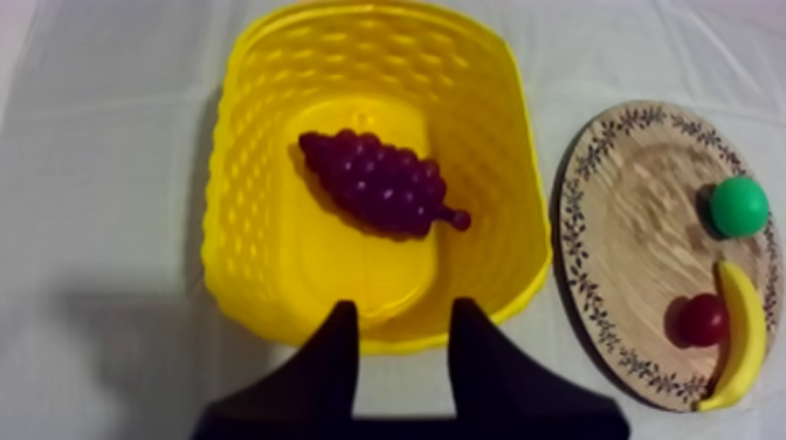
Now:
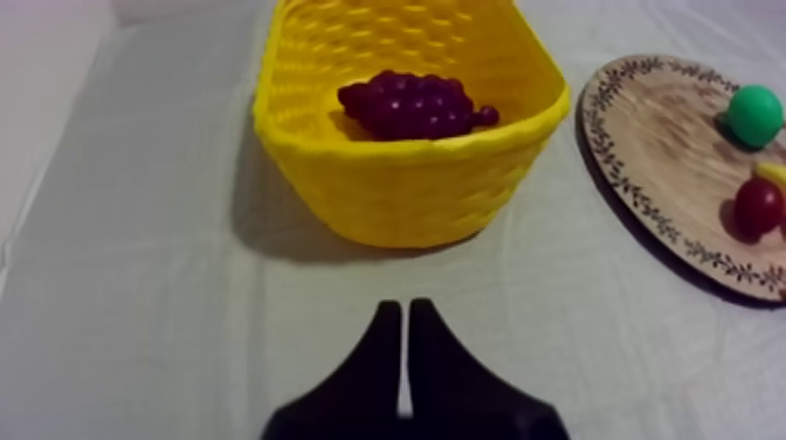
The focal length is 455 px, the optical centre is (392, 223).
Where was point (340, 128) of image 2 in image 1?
[300, 172]
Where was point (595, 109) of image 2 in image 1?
[578, 178]
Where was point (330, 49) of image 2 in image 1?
[296, 74]
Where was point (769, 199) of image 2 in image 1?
[715, 321]
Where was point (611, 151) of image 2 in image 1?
[579, 238]
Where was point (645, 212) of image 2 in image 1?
[592, 316]
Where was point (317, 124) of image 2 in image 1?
[275, 174]
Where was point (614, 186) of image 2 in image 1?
[571, 284]
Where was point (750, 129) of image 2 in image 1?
[727, 221]
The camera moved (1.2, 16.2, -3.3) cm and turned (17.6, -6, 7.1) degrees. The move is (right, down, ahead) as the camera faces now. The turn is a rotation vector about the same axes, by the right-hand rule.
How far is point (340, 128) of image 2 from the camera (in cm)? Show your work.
Same point in image 1: (300, 172)
Lens distortion: small
Without the rotation = (300, 172) rotated by (-17.6, 6, -7.1) degrees = (351, 322)
Disparity in y = 322 − 128 = 194 px
Pixels from centre = 322 − 223 = 99 px
Depth = (focal length × move down − pixels from centre × move ahead) ÷ disparity = (455 × 16.2 − 99 × (-3.3)) ÷ 194 = (7371 − (-326.7)) ÷ 194 = 7697.7 ÷ 194 = 39.7 cm
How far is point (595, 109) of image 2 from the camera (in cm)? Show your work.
Same point in image 1: (578, 178)
Lens distortion: too large to triangulate
Depth ≈ 39.5 cm
